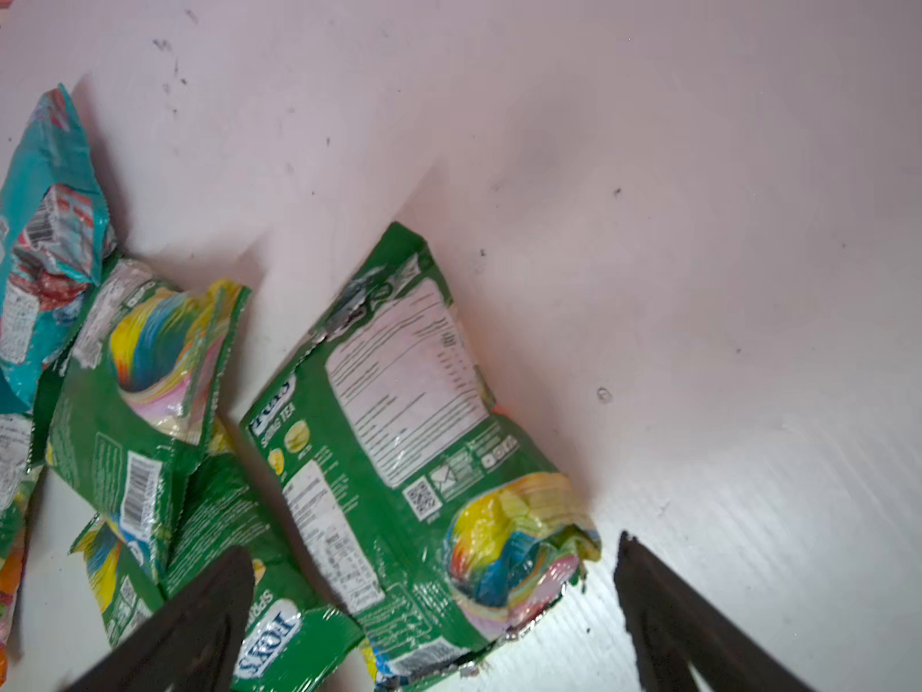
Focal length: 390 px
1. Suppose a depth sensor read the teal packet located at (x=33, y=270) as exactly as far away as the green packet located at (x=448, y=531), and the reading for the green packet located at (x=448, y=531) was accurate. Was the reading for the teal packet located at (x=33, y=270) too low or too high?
too low
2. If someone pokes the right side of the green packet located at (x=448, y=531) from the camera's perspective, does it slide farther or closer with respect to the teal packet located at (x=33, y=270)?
closer
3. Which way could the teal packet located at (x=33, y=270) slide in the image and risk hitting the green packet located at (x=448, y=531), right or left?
right
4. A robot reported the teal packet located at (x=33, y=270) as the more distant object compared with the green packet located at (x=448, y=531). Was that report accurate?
yes
